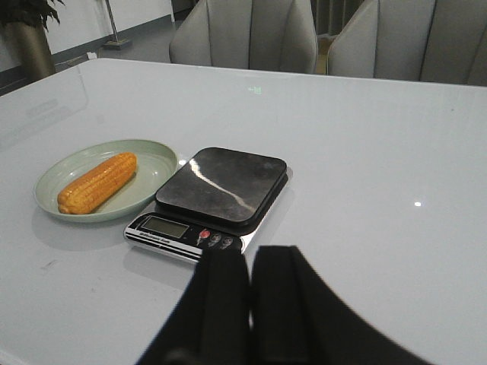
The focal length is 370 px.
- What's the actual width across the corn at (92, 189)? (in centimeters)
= 4.5
